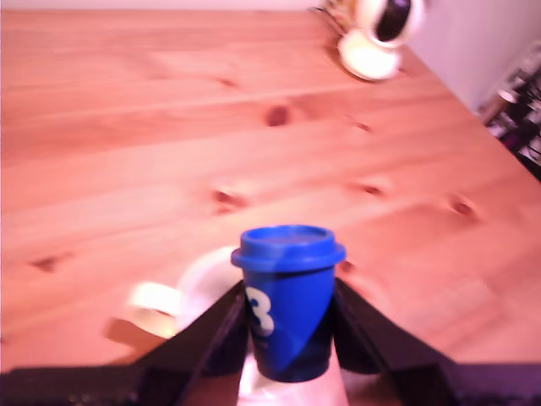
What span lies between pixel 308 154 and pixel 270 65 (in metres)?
0.156

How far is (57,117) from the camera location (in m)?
0.360

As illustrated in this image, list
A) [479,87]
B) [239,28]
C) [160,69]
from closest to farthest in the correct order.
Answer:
[160,69] → [239,28] → [479,87]

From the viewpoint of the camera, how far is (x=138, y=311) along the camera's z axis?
23.4cm

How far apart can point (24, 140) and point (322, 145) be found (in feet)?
0.960

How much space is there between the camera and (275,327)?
0.109 meters

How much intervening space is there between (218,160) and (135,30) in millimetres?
224

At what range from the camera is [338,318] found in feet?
0.354

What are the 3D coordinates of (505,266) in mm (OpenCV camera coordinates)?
(239, 62, 396)

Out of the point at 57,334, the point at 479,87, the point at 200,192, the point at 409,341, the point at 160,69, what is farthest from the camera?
the point at 479,87

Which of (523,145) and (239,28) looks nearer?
(239,28)

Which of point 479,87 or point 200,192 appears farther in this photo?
point 479,87

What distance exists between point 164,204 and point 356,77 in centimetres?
34.5

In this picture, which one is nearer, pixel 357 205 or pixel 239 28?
pixel 357 205

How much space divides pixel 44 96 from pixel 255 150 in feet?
0.692

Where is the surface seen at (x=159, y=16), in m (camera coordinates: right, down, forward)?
(-0.149, -0.248, 0.501)

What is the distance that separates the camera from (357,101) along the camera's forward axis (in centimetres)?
50.5

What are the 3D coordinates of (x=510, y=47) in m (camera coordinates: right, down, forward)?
(0.622, -0.417, 1.005)

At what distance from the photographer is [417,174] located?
0.448 m

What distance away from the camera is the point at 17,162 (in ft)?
1.056

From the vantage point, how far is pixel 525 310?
369mm

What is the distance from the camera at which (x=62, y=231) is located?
0.975 feet

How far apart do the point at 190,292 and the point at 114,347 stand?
87mm
